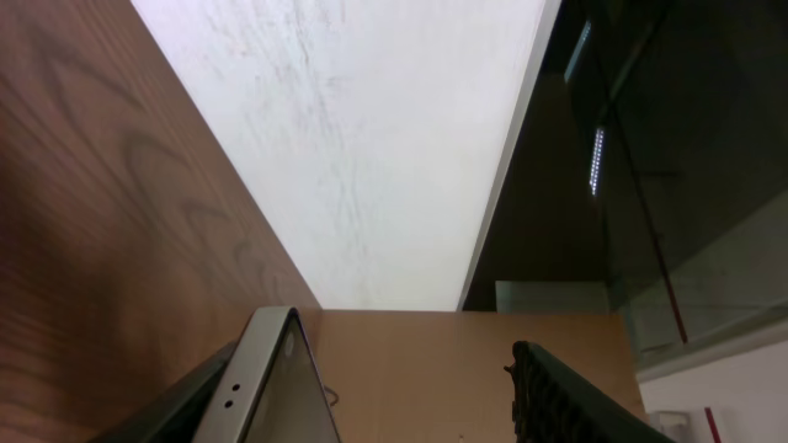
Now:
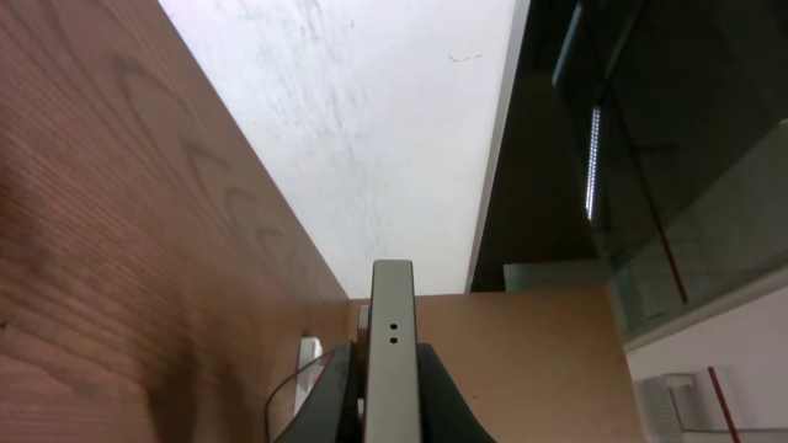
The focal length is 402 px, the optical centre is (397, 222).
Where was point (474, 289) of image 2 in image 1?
[466, 308]
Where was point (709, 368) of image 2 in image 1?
[706, 409]
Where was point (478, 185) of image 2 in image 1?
[488, 173]
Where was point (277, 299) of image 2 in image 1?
[214, 303]
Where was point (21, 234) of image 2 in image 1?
out of view
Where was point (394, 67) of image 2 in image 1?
out of view
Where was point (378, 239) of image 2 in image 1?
[357, 238]
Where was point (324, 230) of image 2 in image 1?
[291, 222]
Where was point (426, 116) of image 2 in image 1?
[431, 60]
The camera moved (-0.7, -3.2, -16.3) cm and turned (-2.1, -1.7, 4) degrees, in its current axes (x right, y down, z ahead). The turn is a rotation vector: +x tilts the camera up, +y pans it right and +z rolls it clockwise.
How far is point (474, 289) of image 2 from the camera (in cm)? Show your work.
Match in image 1: (466, 308)
Lens distortion: small
Without the rotation = (466, 308) rotated by (2.1, 1.7, -4) degrees = (483, 288)
Shift in x = 483 - 474 = 9 px, too small to triangulate
Depth ≈ 121.5 cm
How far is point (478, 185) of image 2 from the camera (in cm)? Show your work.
Match in image 1: (488, 173)
Lens distortion: small
Without the rotation = (488, 173) rotated by (2.1, 1.7, -4) degrees = (497, 151)
Shift in y = 151 - 185 = -34 px
Pixels from centre = 151 - 222 = -71 px
Depth = (focal length × move down - pixels from centre × move ahead) / shift = (402 × (-3.2) - (-71) × (-16.3)) / (-34) = (-1286.4 - 1157.3) / (-34) = -2443.7 / (-34) = 71.9 cm
